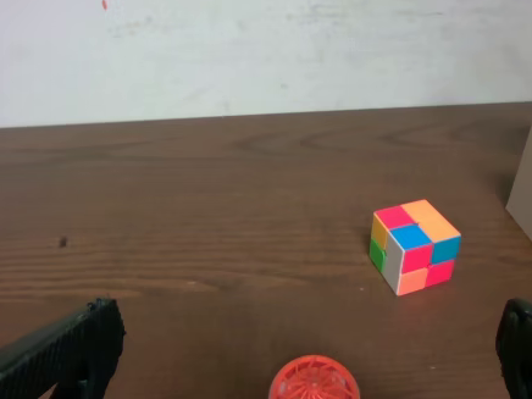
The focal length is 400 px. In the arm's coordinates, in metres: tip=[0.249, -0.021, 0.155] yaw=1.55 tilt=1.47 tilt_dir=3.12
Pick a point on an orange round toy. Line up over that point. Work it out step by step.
Orange round toy: pixel (315, 378)
Going straight down, the gripper lands: below the image
Gap right in the image ≈ 0.007 m
Gap up in the image ≈ 0.070 m
Image right, in the arm's axes = (cos(yaw), sin(yaw)) = (cos(1.55), sin(1.55)) = (0.021, 1.000)
Image up, in the arm's axes = (-sin(yaw), cos(yaw)) = (-1.000, 0.021)
Move = gap right × image right + gap up × image up = 0.007 × (0.021, 1.000) + 0.070 × (-1.000, 0.021) = (-0.070, 0.008) m
New position = tip + move = (0.249, -0.021) + (-0.070, 0.008) = (0.179, -0.013) m
Distance to move = √((-0.070)² + 0.008²) = 0.070 m
Lined up before the move (within 0.02 m)? 0.070 ≥ 0.02, so no
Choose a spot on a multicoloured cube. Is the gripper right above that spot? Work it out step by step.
Multicoloured cube: pixel (415, 239)
Going straight down, the gripper lands: below the image
Gap right in the image ≈ 0.082 m
Gap up in the image ≈ 0.162 m
Image right, in the arm's axes = (cos(yaw), sin(yaw)) = (cos(1.55), sin(1.55)) = (0.021, 1.000)
Image up, in the arm's axes = (-sin(yaw), cos(yaw)) = (-1.000, 0.021)
Move = gap right × image right + gap up × image up = 0.082 × (0.021, 1.000) + 0.162 × (-1.000, 0.021) = (-0.160, 0.085) m
New position = tip + move = (0.249, -0.021) + (-0.160, 0.085) = (0.089, 0.064) m
Distance to move = √((-0.160)² + 0.085²) = 0.181 m
Lined up (within 0.02 m)? 0.181 ≥ 0.02, so no
